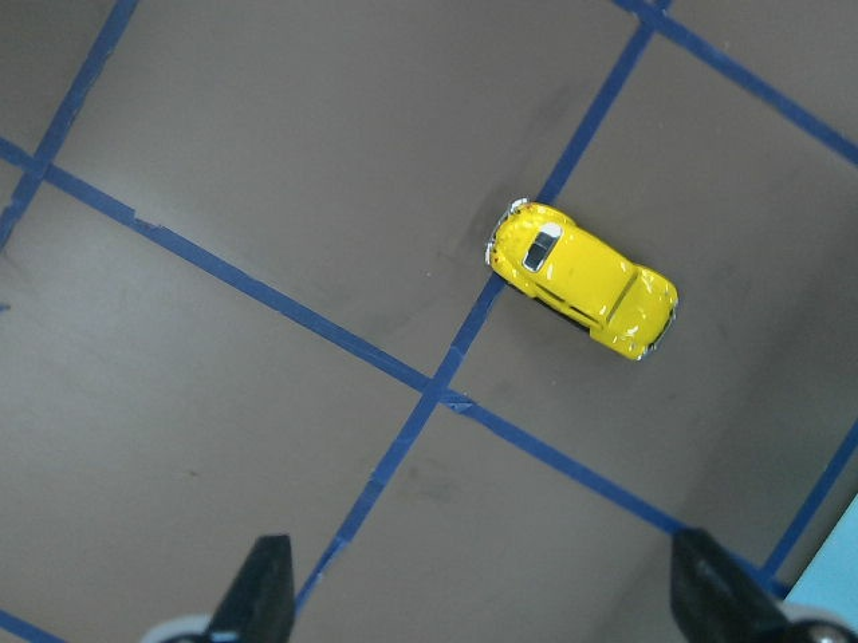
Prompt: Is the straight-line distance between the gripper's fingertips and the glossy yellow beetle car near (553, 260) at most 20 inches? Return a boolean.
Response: True

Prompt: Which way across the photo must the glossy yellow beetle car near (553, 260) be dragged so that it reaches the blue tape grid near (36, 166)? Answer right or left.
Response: Left.

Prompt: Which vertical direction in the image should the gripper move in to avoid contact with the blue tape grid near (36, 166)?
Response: Down.

